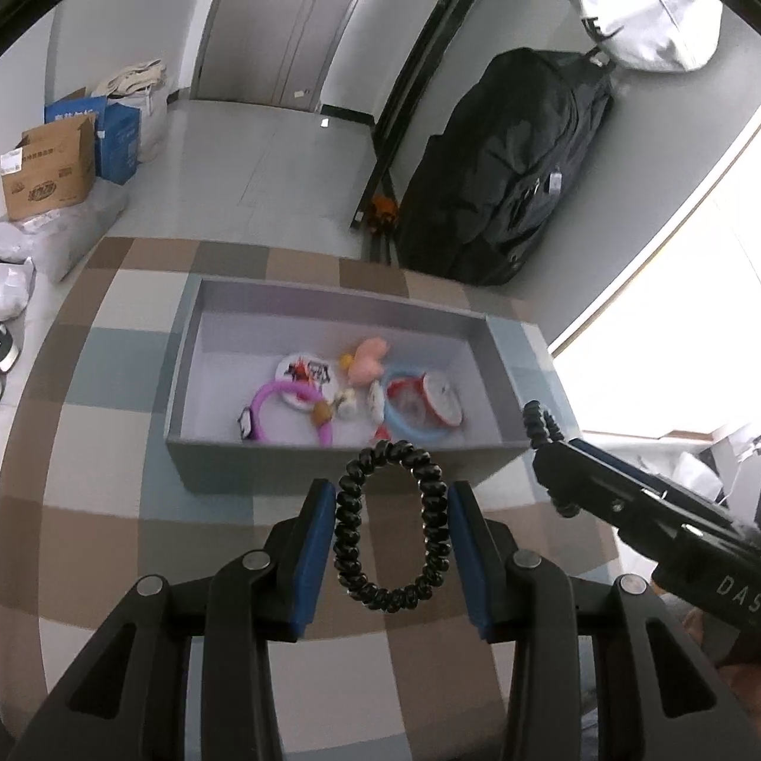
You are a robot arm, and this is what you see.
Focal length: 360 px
If the left half of the photo were blacked out, could you still see the part of the grey box seen at x=243, y=326?
No.
Suppose a robot must pull the grey box seen at x=243, y=326, not push it, so it lines up with the image centre. Which side of the grey box seen at x=243, y=326 should the gripper hold, left or right?
Right.
